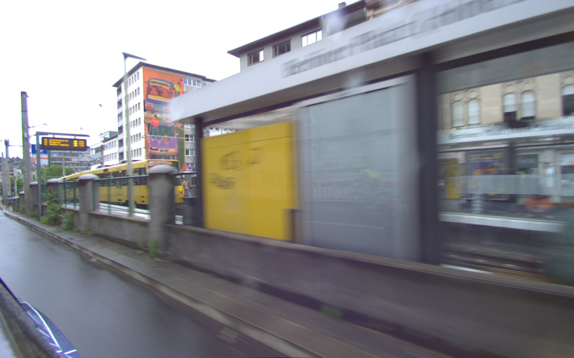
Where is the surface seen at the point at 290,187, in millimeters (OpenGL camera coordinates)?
(105, -119, -3881)

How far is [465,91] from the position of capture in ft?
8.23

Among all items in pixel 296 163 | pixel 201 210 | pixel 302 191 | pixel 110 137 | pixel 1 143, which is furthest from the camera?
pixel 110 137

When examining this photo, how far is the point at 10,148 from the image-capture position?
1435 inches

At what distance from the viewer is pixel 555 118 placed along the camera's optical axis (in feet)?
7.37

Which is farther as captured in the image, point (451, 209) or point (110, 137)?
point (110, 137)

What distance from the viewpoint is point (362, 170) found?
3.13 meters

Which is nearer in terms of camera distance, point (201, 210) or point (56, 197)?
point (201, 210)

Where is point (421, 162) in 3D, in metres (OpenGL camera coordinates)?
(1.27, 0.14, -2.72)

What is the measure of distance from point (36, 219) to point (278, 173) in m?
13.4

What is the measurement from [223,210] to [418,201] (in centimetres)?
304

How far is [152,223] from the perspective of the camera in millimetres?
8703

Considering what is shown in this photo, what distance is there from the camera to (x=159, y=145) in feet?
182

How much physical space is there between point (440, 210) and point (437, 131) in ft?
2.25

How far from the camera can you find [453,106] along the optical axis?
2609 mm

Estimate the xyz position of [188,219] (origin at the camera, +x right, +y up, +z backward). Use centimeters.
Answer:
(-539, -233, -1709)

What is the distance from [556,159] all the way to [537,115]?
349mm

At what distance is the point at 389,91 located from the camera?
2.92 m

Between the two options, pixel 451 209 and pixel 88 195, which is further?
pixel 88 195

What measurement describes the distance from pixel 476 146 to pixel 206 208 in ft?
13.2

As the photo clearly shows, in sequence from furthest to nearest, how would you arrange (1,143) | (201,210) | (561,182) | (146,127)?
1. (146,127)
2. (1,143)
3. (201,210)
4. (561,182)

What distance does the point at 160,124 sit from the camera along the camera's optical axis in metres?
56.0

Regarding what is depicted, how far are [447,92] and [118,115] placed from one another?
74.7m
